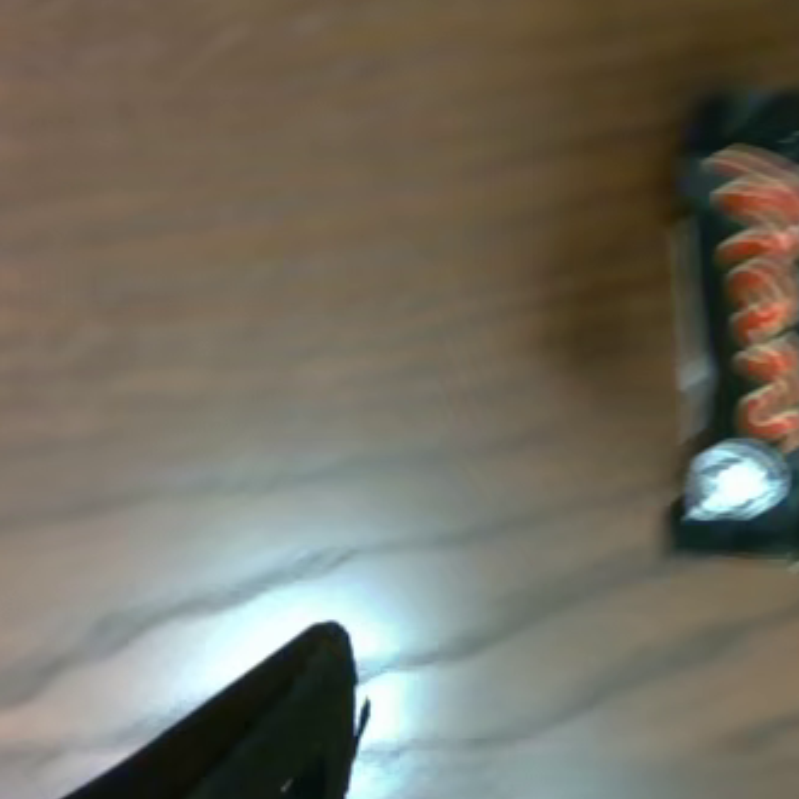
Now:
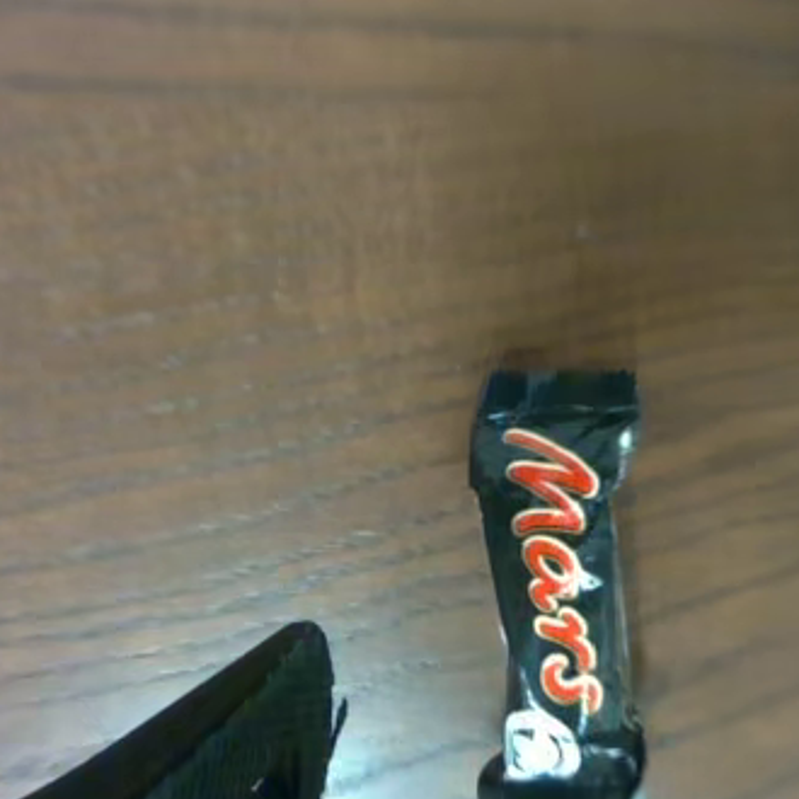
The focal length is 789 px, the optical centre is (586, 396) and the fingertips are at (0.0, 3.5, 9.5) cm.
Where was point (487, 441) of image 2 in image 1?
[689, 168]
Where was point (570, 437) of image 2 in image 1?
[793, 156]
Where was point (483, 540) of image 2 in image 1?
[674, 280]
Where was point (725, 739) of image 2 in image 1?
out of view
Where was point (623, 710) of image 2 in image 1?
out of view
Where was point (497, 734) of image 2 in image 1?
[678, 481]
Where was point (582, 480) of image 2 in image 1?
out of view
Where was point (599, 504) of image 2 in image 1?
out of view
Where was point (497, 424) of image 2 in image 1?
[706, 145]
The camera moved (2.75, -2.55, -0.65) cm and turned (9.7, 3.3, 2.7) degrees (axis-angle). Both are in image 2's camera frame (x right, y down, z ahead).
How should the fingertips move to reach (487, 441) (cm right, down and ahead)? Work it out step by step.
In image 1: (689, 168)
Lens distortion: small
Corrected for the turn = (689, 168) rotated by (-9.7, -3.3, -2.7) degrees = (633, 305)
Disparity in x = 633 - 487 = 146 px
Pixels from centre = 633 - 586 = 47 px
Depth = (focal length × move right - pixels from centre × move ahead) / disparity = (789 × 2.75 - 47 × (-0.65)) / 146 = (2169.75 - (-30.55)) / 146 = 2200.3 / 146 = 15.1 cm
Right of the camera = (x - centre x) × depth / focal length = (487 - 586) × 15.1 / 789 = -1.9 cm
Down from the camera = (y - centre y) × depth / focal length = (441 - 396) × 15.1 / 789 = 0.9 cm
From the fingertips = (right, down, depth) - fingertips = (-1.9, 0.9, 15.1) - (0.0, 3.5, 9.5) = (-1.9, -2.6, 5.6) cm
Would the fingertips close on that exact spot? no
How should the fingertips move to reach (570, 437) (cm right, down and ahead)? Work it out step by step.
In image 1: (793, 156)
Lens distortion: small
Corrected for the turn = (793, 156) rotated by (-9.7, -3.3, -2.7) degrees = (731, 290)
Disparity in x = 731 - 570 = 161 px
Pixels from centre = 731 - 586 = 145 px
Depth = (focal length × move right - pixels from centre × move ahead) / disparity = (789 × 2.75 - 145 × (-0.65)) / 161 = (2169.75 - (-94.25)) / 161 = 2264 / 161 = 14.1 cm
Right of the camera = (x - centre x) × depth / focal length = (570 - 586) × 14.1 / 789 = -0.3 cm
Down from the camera = (y - centre y) × depth / focal length = (437 - 396) × 14.1 / 789 = 0.7 cm
From the fingertips = (right, down, depth) - fingertips = (-0.3, 0.7, 14.1) - (0.0, 3.5, 9.5) = (-0.3, -2.8, 4.6) cm
Would the fingertips close on that exact spot? no
